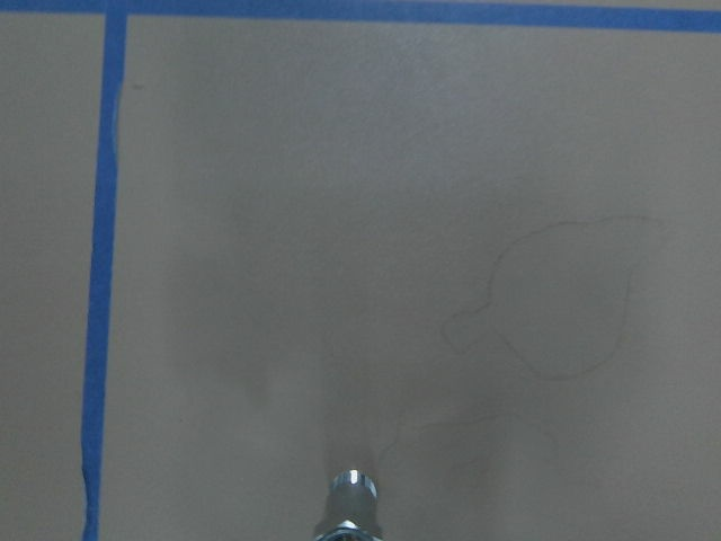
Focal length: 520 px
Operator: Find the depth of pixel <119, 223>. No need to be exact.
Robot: The depth of pixel <119, 223> is 23 cm.
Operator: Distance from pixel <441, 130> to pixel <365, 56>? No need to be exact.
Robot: Pixel <365, 56> and pixel <441, 130> are 5 cm apart.
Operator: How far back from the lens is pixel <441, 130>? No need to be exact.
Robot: The estimated depth of pixel <441, 130> from the camera is 23 cm.
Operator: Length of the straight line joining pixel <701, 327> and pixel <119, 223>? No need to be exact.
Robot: A string stretched from pixel <701, 327> to pixel <119, 223> would measure 26 cm.
